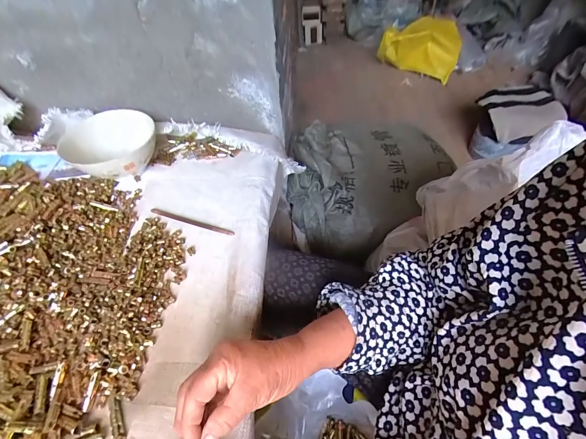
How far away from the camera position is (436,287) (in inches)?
12.46

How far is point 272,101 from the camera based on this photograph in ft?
1.796

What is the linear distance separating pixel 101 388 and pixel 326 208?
0.576 meters

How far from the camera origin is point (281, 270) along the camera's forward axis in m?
0.408

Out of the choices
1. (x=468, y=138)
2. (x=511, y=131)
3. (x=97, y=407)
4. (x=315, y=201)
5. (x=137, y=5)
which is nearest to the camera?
(x=97, y=407)

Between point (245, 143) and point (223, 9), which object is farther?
point (245, 143)

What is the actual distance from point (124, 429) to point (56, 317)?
0.178 m

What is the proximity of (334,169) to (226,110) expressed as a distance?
1.093ft

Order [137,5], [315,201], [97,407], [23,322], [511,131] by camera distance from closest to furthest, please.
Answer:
[97,407] → [23,322] → [137,5] → [315,201] → [511,131]

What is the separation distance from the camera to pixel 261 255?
1.374 feet

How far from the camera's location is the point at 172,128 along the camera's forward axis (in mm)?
530

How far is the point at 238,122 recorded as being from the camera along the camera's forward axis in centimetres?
57.4

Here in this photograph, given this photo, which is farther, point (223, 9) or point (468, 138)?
point (468, 138)

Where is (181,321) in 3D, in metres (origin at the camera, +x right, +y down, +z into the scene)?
(-0.141, 0.130, 0.377)

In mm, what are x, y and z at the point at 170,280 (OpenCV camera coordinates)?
(-170, 84, 409)

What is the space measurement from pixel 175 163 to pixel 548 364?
0.564 metres

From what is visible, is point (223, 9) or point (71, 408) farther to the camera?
point (223, 9)

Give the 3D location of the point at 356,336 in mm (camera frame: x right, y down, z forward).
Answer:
(65, 120, 304)

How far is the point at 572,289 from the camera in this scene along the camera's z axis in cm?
21.2

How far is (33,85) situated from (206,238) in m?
0.433

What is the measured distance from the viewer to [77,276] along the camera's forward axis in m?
0.414

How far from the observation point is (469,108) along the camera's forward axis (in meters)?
1.902

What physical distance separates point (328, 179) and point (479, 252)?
527 millimetres
